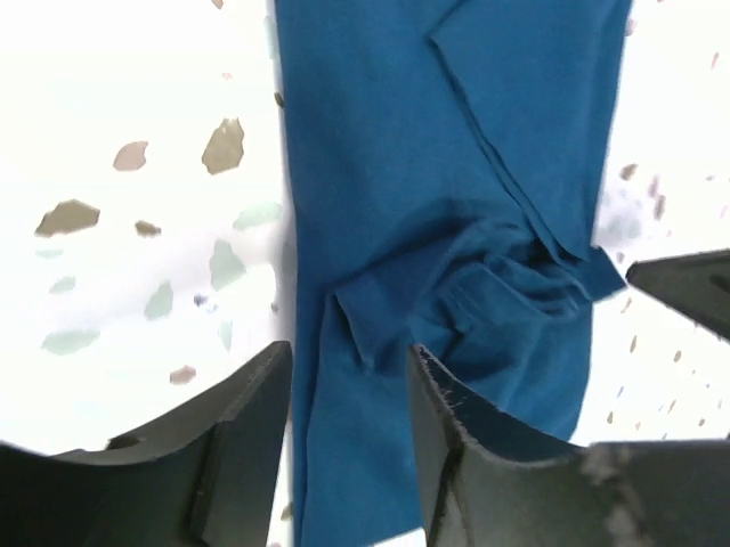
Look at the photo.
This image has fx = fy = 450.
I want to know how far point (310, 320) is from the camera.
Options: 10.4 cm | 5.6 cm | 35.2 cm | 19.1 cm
19.1 cm
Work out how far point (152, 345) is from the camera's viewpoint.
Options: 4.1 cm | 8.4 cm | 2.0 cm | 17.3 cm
17.3 cm
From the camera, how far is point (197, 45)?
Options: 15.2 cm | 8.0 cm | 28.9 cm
15.2 cm
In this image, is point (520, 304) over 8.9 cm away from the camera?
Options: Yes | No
Yes
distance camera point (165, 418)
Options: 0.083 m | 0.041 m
0.083 m
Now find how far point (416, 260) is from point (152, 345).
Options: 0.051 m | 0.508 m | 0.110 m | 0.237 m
0.110 m
